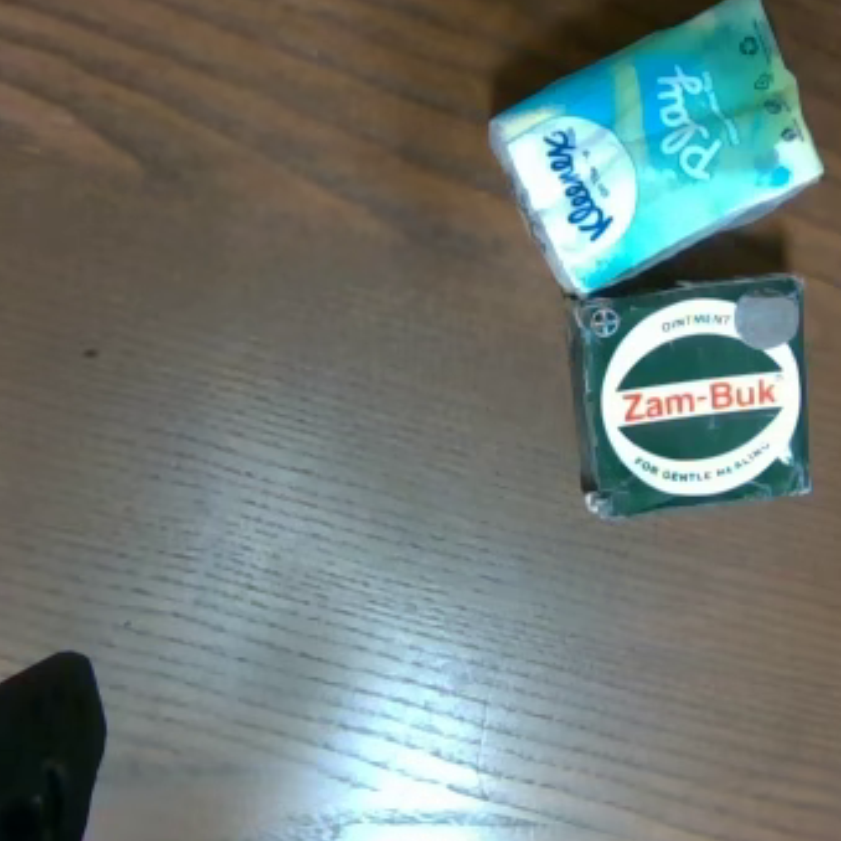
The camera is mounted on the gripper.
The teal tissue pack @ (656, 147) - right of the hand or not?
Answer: yes
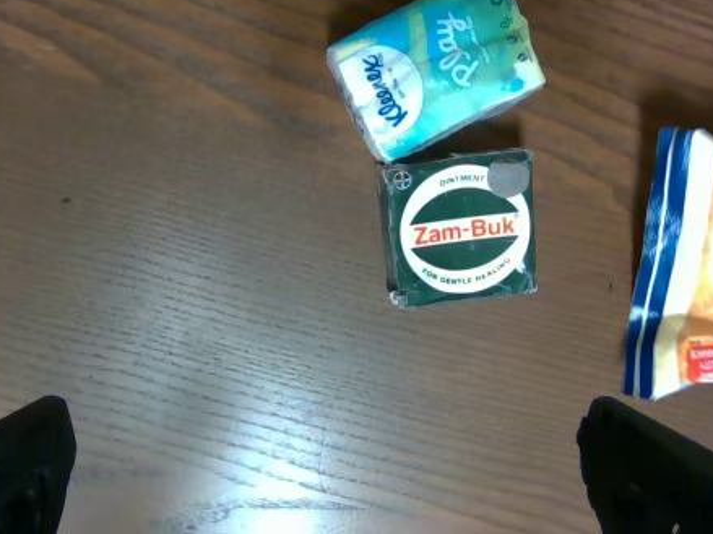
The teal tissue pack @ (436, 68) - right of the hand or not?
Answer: yes
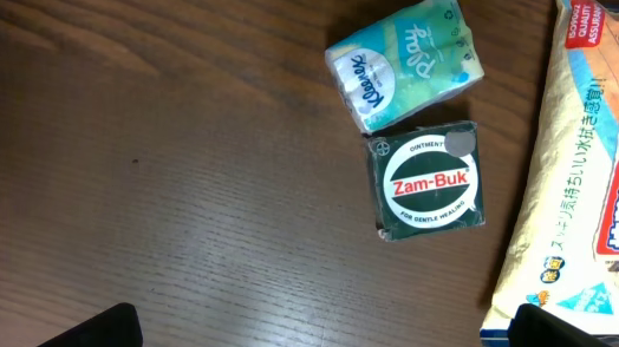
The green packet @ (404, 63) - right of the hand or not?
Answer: yes
